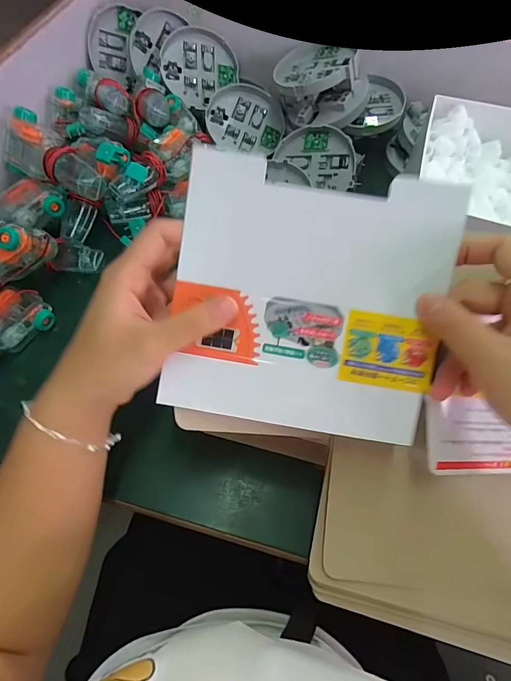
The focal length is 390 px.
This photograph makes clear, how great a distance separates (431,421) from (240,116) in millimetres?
468

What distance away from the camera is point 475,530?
297mm

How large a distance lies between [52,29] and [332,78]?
0.326 m

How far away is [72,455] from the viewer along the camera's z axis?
25.6 cm

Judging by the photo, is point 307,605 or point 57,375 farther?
point 307,605

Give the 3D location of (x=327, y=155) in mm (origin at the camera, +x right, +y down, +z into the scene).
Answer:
(89, -229, 486)

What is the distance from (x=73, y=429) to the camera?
25.2 centimetres

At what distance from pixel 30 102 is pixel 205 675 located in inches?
21.51

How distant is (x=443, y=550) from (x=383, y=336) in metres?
0.181

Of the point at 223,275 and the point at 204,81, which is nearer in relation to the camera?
the point at 223,275

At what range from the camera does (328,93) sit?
0.489 m

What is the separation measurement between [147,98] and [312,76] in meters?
0.204

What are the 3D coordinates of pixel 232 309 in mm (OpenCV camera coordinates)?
(-14, -19, 246)

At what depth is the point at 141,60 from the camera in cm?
52.3

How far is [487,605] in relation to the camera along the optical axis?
29.4 cm

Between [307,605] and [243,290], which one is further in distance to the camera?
[307,605]

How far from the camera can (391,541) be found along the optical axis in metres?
0.300

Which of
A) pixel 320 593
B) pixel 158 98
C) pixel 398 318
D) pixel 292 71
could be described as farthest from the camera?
pixel 292 71

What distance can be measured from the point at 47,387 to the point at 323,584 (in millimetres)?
245

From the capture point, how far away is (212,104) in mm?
520

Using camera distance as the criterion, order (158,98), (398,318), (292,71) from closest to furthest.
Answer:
(398,318)
(158,98)
(292,71)

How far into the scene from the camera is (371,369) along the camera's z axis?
0.251 meters

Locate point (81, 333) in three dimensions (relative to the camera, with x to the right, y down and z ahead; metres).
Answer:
(-0.110, -0.005, 0.248)
